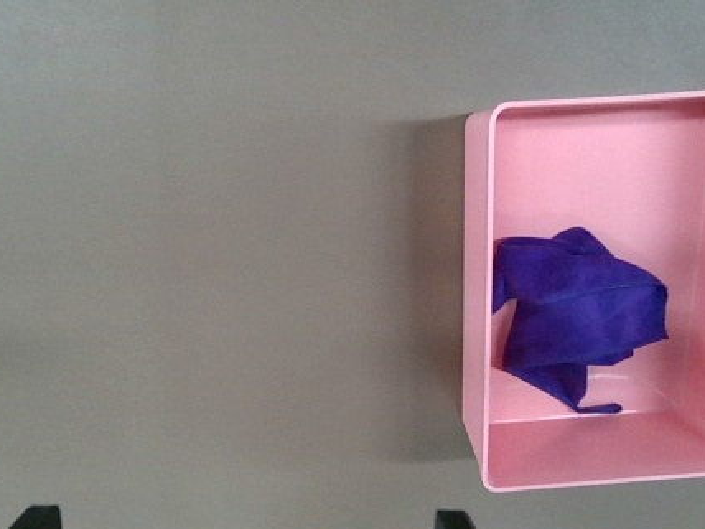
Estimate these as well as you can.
Q1. Report the point-to-point distance between the spot at column 366, row 462 and the spot at column 420, row 182. Report lengths in inches.
A1. Approximately 11.3 inches

Q2. Say how far the spot at column 387, row 144 is from the spot at column 76, row 112. Report lengths in inches.
A2. Approximately 10.7 inches

Q3. What distance separates the spot at column 420, row 182 from the camera in inches?
A3. Approximately 22.9 inches

Q4. Depth estimate for the spot at column 570, row 388, please. Report lengths in inches.
A4. Approximately 24.5 inches

Q5. quick q: the spot at column 366, row 462 farther from cam than the spot at column 76, row 112? Return a boolean.
A5. True

Q6. Guess how far the spot at column 338, row 102 is from the lens. Report lengths in inches.
A6. Approximately 22.0 inches

